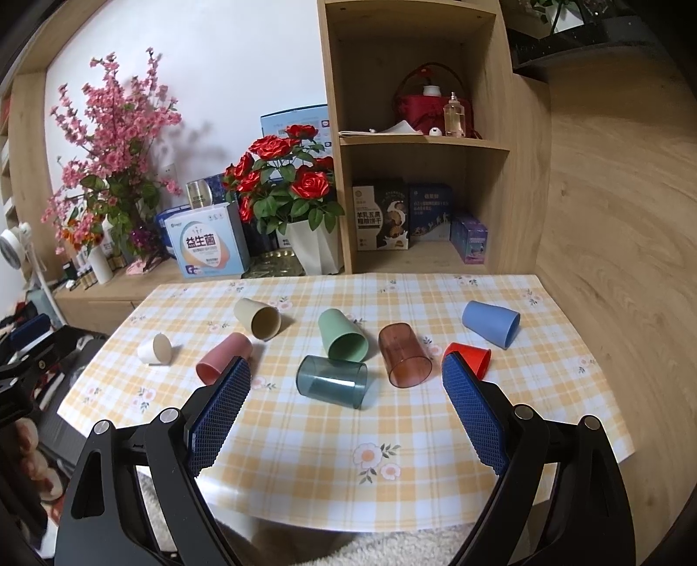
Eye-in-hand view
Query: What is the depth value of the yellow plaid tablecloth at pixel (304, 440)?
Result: 333 mm.
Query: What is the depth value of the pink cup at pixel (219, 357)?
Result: 398 mm.
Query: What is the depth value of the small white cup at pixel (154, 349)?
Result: 434 mm.
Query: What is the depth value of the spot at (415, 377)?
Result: 399 mm.
